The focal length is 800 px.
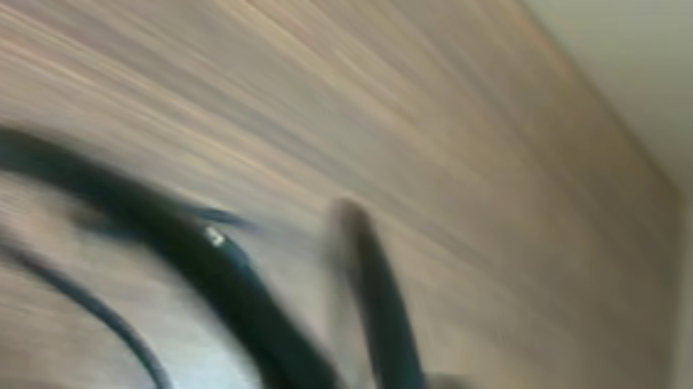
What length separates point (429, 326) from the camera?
1.798ft

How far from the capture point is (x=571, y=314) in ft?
2.407

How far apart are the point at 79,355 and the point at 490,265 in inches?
13.96

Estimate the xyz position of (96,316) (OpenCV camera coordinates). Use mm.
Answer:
(-106, 53, 350)

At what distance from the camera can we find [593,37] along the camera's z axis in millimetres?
706

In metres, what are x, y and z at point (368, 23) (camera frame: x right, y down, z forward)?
(0.016, -0.107, 0.508)

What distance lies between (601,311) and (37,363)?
0.602 m

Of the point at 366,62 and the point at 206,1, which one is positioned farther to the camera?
the point at 366,62

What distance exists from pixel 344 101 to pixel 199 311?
162 mm

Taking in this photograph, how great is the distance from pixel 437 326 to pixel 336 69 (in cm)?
19.5

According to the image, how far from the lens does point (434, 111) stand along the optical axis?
56.1 centimetres

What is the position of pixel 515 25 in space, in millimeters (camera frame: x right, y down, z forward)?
(143, -141, 663)

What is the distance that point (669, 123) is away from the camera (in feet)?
2.745

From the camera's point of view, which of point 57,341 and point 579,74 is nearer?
point 57,341

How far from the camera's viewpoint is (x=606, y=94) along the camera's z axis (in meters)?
0.799

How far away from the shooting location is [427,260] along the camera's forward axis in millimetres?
549

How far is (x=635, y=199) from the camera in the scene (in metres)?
0.874

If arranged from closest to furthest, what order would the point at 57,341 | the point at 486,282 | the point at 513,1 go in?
the point at 57,341 → the point at 486,282 → the point at 513,1

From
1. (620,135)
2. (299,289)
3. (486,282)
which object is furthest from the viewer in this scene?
(620,135)

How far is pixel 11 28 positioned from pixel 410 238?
0.286 m

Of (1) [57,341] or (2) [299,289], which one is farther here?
(2) [299,289]

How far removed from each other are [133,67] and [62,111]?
0.042m

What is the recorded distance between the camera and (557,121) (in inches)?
28.24
